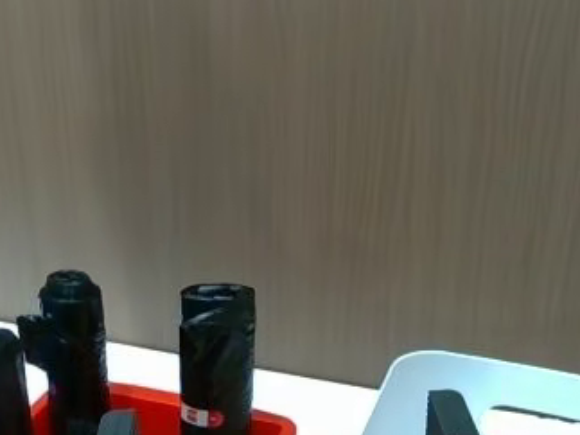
Measured from the camera, the surface at (x=433, y=90) is 0.54 m away.
Looking through the camera, the surface at (x=52, y=186) is about 0.67 m away.
The surface at (x=281, y=227) appears at a camera distance of 0.62 m.
The camera is separated from the surface at (x=458, y=329) by 0.60 m.
Looking through the camera, the surface at (x=444, y=254) is about 0.58 m away.
The surface at (x=444, y=254) and the surface at (x=433, y=90) sit about 0.13 m from each other.
